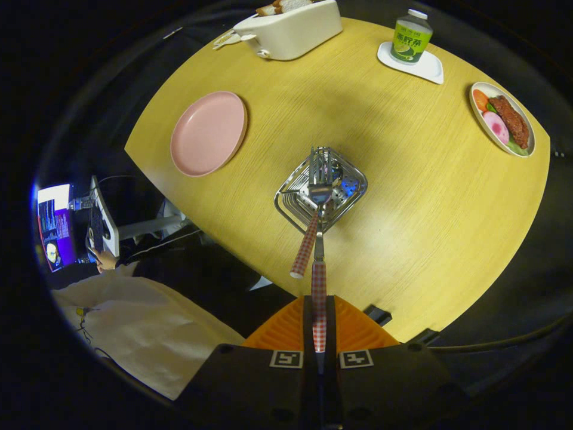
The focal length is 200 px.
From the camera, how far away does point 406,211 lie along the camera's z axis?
26.8 centimetres

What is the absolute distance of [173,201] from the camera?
0.423 meters

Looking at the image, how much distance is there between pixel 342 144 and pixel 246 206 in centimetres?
20.8

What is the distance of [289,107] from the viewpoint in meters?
0.309

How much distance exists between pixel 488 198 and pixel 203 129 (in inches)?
23.52

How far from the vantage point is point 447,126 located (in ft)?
0.733

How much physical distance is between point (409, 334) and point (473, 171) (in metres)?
0.404

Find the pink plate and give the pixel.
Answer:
(209, 133)

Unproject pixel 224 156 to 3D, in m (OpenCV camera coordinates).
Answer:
(-0.124, -0.127, 0.350)

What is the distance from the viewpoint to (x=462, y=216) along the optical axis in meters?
0.236

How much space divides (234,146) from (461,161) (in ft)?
1.327

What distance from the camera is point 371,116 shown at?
0.268 m

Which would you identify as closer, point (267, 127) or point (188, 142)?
point (267, 127)

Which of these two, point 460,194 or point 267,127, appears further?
point 267,127

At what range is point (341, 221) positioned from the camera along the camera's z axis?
300 millimetres

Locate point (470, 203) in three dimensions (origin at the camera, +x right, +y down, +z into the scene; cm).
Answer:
(31.6, -2.9, 22.8)

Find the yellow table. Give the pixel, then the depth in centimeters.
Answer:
[412, 197], 26.3 centimeters

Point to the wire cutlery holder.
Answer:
(349,188)

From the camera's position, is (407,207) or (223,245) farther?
(223,245)

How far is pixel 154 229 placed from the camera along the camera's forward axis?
4.233ft
